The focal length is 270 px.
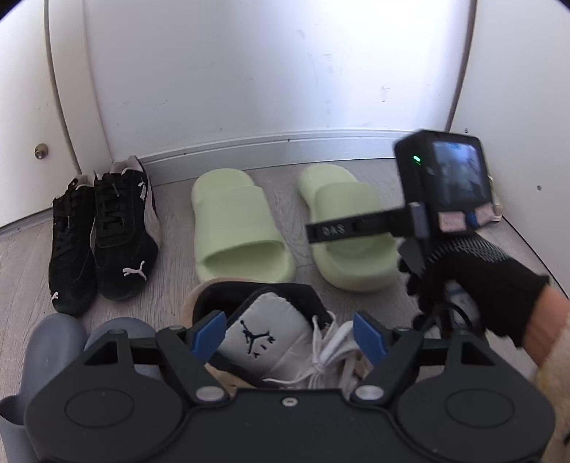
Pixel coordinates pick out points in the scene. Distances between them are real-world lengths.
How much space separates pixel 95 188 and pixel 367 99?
1.603ft

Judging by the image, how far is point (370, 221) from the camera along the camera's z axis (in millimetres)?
219

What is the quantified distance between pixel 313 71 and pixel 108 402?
0.497 metres

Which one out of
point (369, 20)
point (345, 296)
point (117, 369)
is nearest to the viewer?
point (117, 369)

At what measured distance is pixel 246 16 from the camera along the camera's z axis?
0.324m

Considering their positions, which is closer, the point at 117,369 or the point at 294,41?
the point at 117,369

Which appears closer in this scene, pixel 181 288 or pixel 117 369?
pixel 117 369

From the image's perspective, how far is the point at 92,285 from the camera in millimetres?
262

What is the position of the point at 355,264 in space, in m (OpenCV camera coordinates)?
(0.072, 0.034, 0.271)

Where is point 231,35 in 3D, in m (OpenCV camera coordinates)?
(-0.083, -0.307, 0.339)

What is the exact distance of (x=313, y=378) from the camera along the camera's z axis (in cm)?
14.6

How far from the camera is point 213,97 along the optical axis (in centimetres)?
39.9

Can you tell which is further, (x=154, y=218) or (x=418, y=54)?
(x=418, y=54)

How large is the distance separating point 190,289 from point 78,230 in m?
0.175

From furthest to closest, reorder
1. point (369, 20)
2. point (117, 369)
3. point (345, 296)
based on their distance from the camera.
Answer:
point (369, 20), point (345, 296), point (117, 369)

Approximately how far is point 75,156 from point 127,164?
4.76 inches

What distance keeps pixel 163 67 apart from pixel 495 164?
1.957 ft

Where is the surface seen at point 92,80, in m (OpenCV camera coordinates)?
(-0.301, -0.244, 0.299)

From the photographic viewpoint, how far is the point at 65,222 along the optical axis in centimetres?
28.0

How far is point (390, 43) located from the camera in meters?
0.394

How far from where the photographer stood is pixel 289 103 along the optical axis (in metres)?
0.445

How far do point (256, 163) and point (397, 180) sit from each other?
258 millimetres

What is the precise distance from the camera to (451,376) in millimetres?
57
